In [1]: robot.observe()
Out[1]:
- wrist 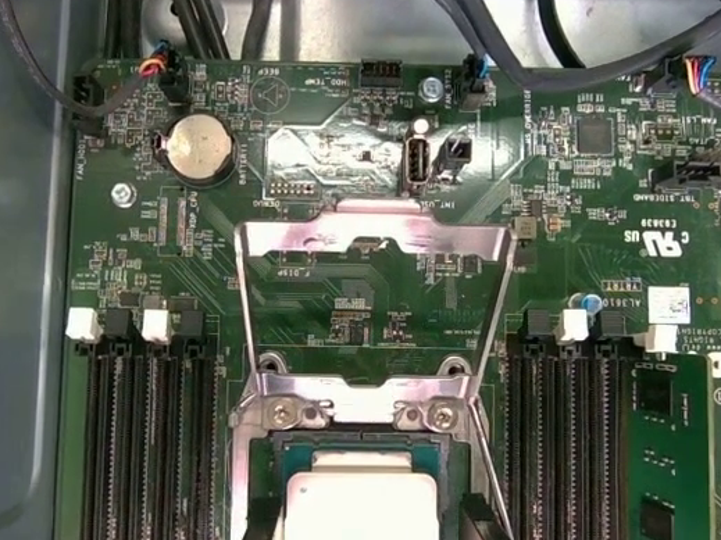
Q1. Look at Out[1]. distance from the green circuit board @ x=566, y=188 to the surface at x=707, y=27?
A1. 0.061 m

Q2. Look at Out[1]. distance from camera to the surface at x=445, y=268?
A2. 0.170 m

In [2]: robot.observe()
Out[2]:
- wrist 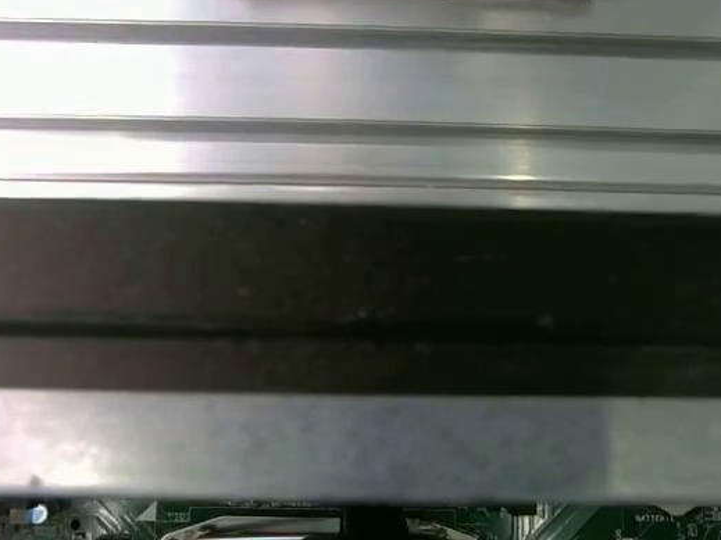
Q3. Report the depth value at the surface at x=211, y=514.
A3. 0.172 m

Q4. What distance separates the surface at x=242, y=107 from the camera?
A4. 0.217 m

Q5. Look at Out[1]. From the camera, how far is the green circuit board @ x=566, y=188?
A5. 0.175 m

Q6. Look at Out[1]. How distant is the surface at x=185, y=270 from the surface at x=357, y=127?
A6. 0.069 m

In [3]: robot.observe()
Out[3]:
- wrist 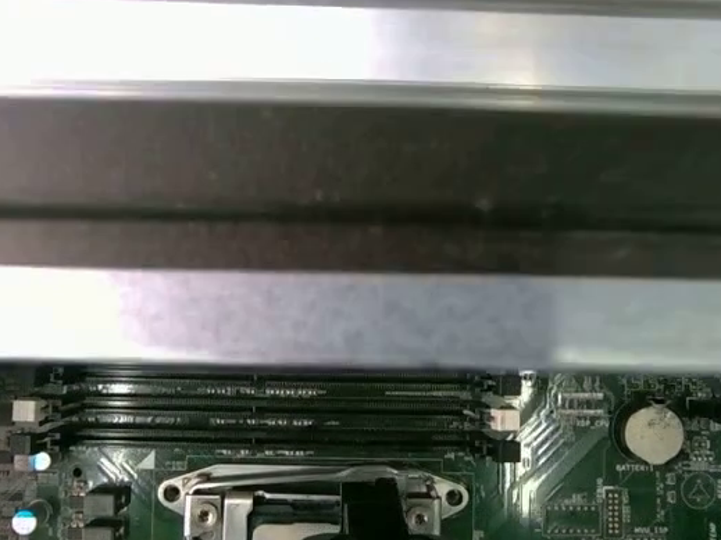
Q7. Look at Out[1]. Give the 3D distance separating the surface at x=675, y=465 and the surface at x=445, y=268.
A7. 0.080 m

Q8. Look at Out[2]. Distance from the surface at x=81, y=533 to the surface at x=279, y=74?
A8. 0.179 m

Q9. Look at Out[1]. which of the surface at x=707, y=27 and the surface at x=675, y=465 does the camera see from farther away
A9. the surface at x=707, y=27

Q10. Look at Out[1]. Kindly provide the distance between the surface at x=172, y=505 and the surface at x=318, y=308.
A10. 0.072 m

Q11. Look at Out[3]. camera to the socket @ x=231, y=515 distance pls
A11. 0.173 m

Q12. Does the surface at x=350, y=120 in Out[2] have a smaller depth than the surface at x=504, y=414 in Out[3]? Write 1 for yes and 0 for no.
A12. 0

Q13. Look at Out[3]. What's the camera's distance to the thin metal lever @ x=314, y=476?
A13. 0.179 m

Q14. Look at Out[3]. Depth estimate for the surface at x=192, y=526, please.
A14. 0.173 m

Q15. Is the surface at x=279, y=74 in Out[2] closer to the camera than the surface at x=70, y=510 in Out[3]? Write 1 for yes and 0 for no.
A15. 0

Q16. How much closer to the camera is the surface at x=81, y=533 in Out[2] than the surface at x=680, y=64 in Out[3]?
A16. 0.060 m

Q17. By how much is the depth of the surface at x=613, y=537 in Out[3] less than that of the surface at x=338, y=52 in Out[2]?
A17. 0.036 m

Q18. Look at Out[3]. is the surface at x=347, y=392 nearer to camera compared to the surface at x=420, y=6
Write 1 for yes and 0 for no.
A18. 1

